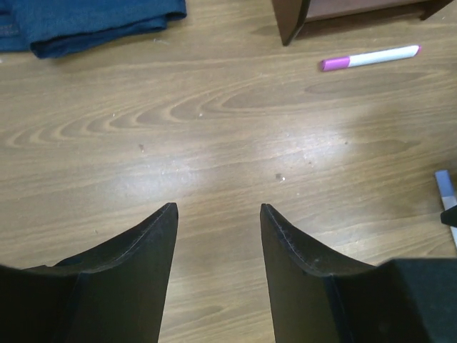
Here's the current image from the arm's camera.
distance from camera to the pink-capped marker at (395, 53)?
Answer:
The depth of the pink-capped marker at (395, 53) is 32.2 centimetres.
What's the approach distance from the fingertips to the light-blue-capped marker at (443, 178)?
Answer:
In the gripper's forward direction, the gap from the tips to the light-blue-capped marker at (443, 178) measures 12.5 centimetres.
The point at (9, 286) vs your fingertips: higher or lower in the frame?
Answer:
The point at (9, 286) is lower in the frame.
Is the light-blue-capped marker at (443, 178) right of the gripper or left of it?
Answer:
Relative to the end effector, the light-blue-capped marker at (443, 178) falls on the right.
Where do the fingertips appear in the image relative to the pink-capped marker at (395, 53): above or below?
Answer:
In the image, the fingertips are below the pink-capped marker at (395, 53).
